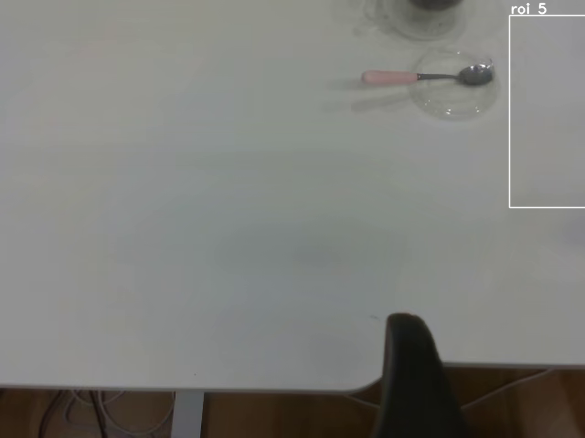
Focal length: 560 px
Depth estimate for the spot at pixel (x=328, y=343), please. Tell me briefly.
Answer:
The depth of the spot at pixel (x=328, y=343) is 46.2 cm.
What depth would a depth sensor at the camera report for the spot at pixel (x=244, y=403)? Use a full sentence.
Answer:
In this image, the depth of the spot at pixel (x=244, y=403) is roughly 123.6 cm.
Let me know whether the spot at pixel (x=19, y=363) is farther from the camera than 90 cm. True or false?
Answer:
False
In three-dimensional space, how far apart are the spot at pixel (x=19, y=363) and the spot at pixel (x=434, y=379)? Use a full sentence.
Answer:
The estimated distance from the spot at pixel (x=434, y=379) to the spot at pixel (x=19, y=363) is 44.6 cm.
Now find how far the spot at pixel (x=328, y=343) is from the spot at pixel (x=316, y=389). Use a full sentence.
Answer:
The distance of the spot at pixel (x=316, y=389) from the spot at pixel (x=328, y=343) is about 3.7 cm.
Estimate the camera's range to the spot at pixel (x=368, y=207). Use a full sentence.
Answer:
Along the camera's viewing axis, the spot at pixel (x=368, y=207) is 51.4 cm out.
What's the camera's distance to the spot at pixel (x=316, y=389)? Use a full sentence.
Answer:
The picture puts the spot at pixel (x=316, y=389) at a depth of 44.9 cm.
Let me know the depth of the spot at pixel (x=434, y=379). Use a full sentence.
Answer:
The spot at pixel (x=434, y=379) has a depth from the camera of 9.6 cm.
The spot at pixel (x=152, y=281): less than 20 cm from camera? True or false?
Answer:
False
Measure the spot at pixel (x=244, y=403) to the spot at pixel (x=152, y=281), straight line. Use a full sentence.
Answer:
The Euclidean distance from the spot at pixel (x=244, y=403) to the spot at pixel (x=152, y=281) measures 82.5 cm.
